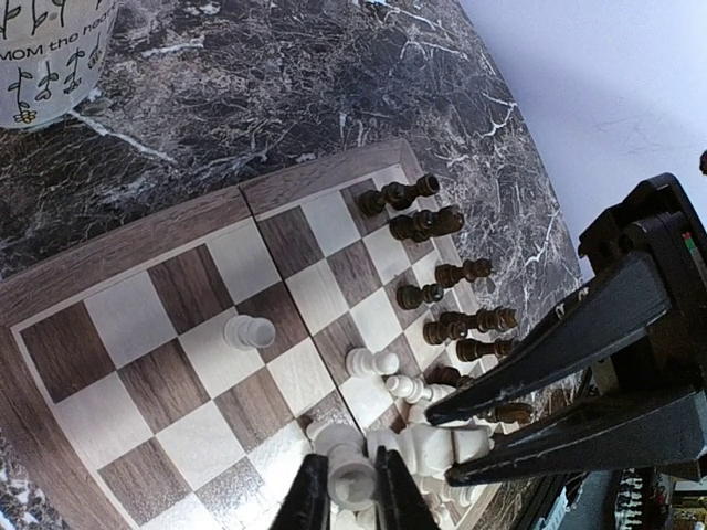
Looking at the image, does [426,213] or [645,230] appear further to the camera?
[426,213]

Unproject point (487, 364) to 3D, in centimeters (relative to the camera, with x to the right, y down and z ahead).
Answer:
(11.2, 7.7, 27.5)

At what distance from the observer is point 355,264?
210 millimetres

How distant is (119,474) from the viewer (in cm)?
11.7

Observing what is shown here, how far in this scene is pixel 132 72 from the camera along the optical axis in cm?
17.2

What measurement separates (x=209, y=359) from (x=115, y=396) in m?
0.044

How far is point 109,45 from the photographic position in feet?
0.539

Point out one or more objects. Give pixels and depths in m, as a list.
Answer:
- lone white pawn (250, 331): 0.141 m

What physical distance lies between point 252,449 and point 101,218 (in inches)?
5.08

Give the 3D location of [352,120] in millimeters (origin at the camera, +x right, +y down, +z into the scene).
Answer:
(7, -109, 269)

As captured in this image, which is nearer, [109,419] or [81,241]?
[109,419]

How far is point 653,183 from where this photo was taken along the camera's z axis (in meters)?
0.090

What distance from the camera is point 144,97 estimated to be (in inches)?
6.91

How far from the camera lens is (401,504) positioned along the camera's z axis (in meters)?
0.065

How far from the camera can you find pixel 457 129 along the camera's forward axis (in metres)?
0.365

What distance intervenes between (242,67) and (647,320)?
249 mm

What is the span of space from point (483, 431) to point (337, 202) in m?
0.148

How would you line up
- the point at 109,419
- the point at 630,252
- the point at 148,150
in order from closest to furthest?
the point at 630,252 < the point at 109,419 < the point at 148,150
